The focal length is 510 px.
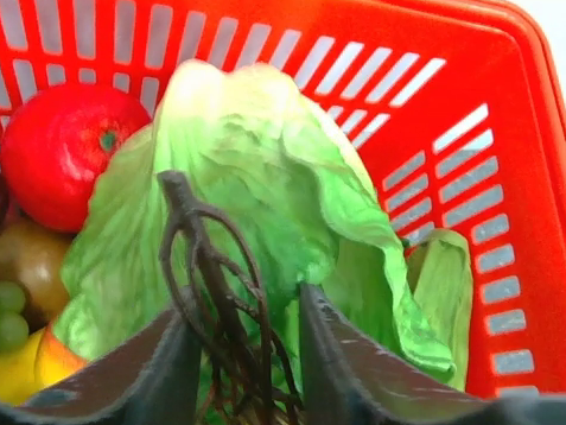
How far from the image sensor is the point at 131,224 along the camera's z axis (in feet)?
0.59

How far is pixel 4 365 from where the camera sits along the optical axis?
20.6 centimetres

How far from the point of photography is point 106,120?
0.23m

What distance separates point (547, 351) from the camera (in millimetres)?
223

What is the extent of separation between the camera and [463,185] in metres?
0.28

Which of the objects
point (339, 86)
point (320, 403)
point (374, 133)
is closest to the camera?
point (320, 403)

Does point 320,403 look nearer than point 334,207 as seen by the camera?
Yes

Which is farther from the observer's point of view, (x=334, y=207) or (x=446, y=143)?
(x=446, y=143)

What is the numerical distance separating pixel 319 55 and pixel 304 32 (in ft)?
0.07

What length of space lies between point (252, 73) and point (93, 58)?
0.09 metres

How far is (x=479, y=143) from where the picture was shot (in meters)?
0.28

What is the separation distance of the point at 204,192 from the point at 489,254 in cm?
15.9

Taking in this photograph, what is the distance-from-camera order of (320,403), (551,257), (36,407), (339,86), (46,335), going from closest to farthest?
1. (36,407)
2. (320,403)
3. (46,335)
4. (551,257)
5. (339,86)

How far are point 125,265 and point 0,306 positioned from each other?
3.60 inches

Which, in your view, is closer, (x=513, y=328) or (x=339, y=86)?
(x=513, y=328)

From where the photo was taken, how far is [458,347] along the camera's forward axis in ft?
0.80

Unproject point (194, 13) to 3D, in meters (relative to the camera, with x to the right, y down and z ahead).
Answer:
(-0.040, -0.089, 0.230)

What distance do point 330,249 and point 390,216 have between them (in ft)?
0.57

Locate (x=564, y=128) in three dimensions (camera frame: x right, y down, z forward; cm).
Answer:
(12.6, -3.7, 23.8)

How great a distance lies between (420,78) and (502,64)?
0.04 metres

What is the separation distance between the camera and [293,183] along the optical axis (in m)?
0.17

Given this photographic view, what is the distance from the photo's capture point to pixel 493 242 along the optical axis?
10.14 inches

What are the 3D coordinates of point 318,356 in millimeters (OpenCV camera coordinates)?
(7, 28, 99)
